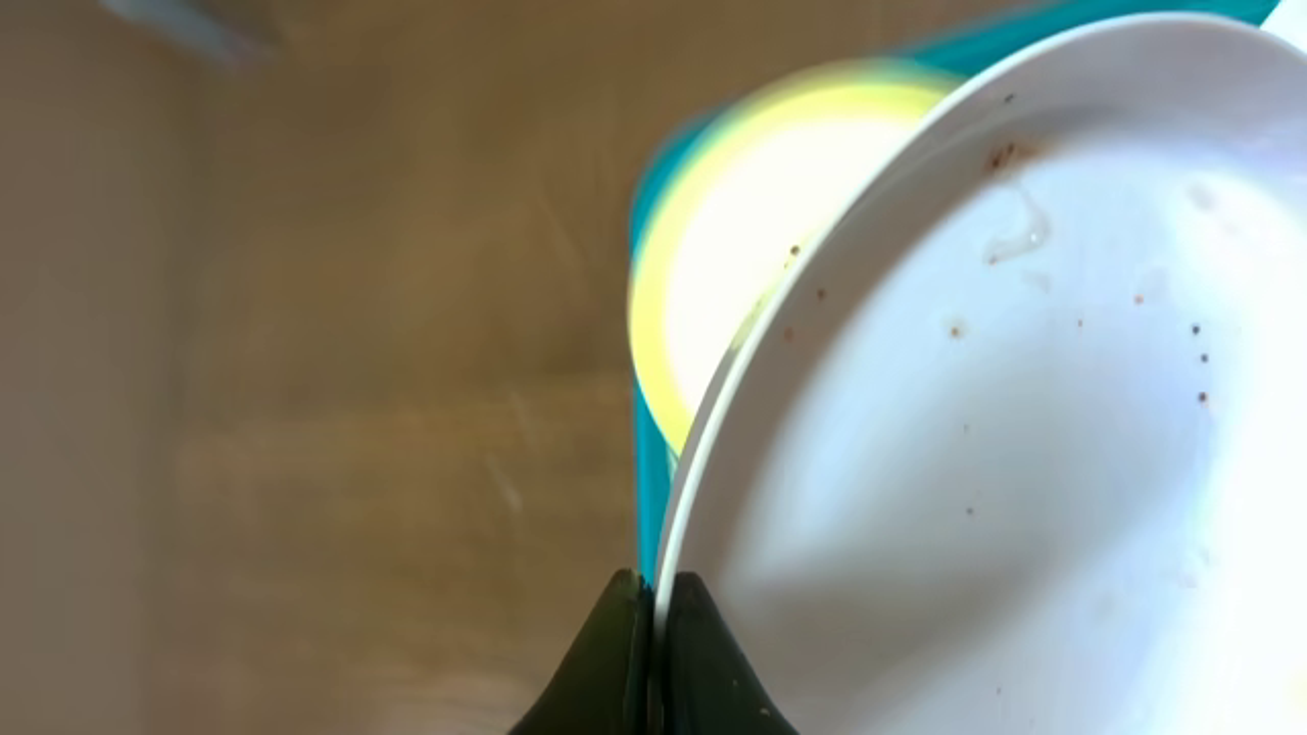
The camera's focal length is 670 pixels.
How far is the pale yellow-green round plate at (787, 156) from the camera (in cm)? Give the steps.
Actual size: about 16.6 cm
Edges: (636, 366), (863, 62)
Apparent size = sqrt((863 - 636)^2 + (366 - 62)^2) = 379 px
Depth = focal length * actual size / apparent size = 670 * 16.6 / 379 = 29.3 cm
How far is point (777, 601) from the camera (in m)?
0.105
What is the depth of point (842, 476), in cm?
10.2
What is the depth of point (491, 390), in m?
0.380
